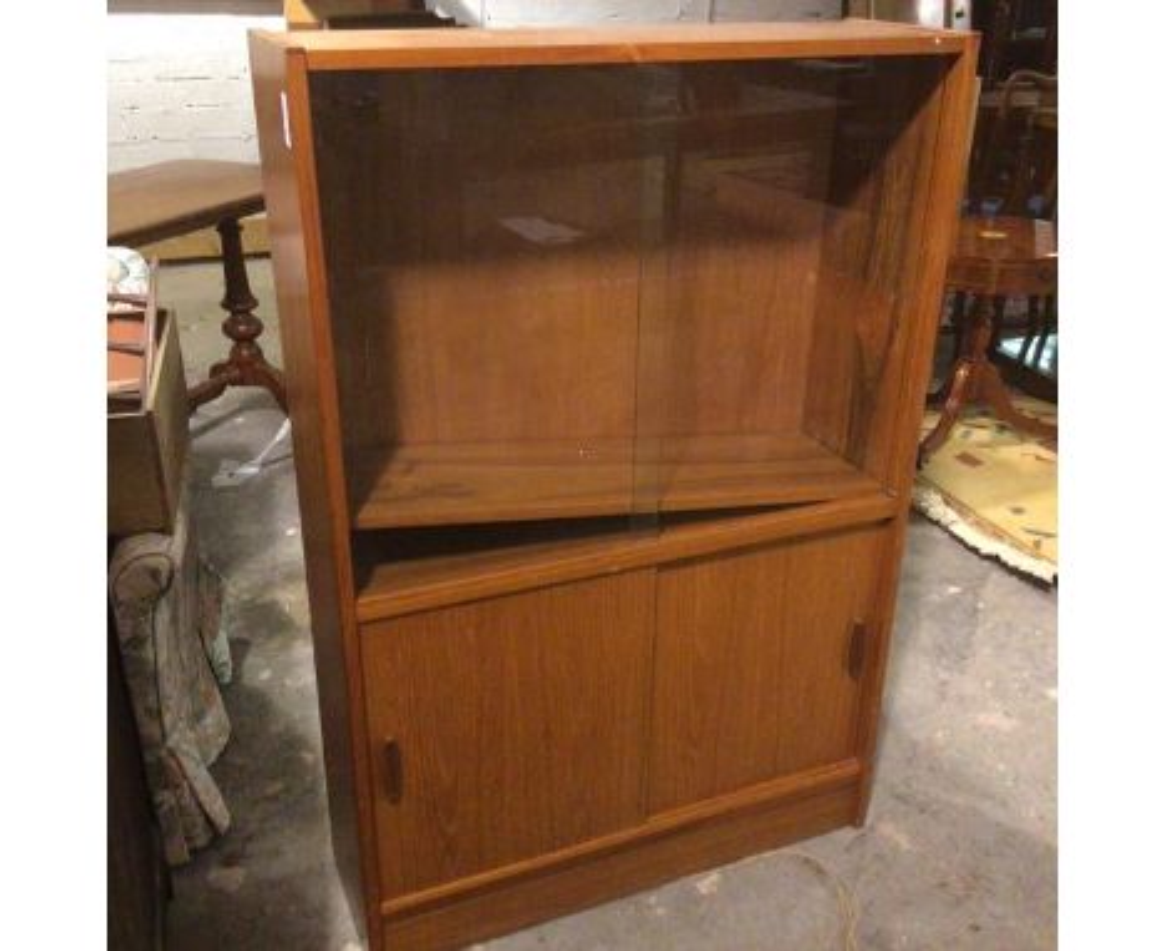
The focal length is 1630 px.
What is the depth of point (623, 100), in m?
1.851
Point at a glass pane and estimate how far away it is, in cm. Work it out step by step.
Pixel: (486, 287)
Edge pixels: (471, 73), (496, 521)
Apparent span = √((496 − 471)² + (521 − 73)²) = 449 px
Physical span ≈ 53.0 cm
Distance from the camera = focal length × physical span / apparent span = 1630 × 53.0 / 449 = 192.4 cm
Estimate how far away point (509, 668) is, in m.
1.938
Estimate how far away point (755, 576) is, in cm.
203.4
